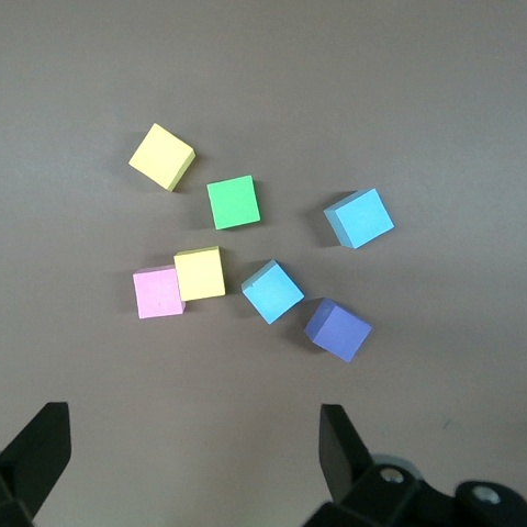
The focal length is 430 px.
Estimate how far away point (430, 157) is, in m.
0.613
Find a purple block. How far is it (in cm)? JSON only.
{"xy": [333, 328], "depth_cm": 58.1}
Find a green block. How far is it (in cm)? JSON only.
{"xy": [233, 197], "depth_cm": 56.0}
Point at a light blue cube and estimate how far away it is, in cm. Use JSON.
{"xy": [360, 219], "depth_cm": 56.4}
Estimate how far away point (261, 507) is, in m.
0.678
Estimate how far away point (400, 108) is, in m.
0.604
